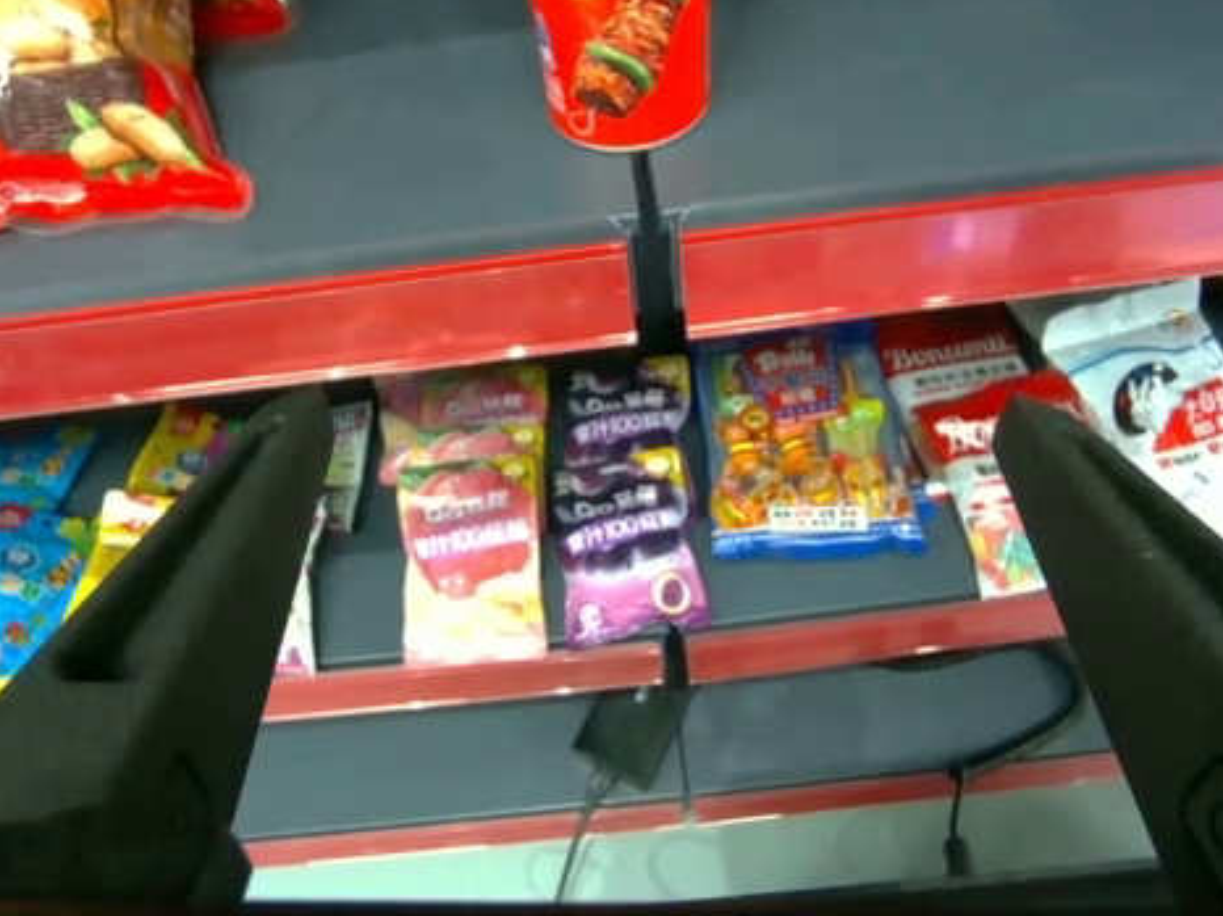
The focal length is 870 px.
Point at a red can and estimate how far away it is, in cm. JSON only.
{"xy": [620, 19], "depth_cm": 29.3}
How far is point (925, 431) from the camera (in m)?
0.70
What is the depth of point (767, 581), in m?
0.67
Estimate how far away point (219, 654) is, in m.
0.09
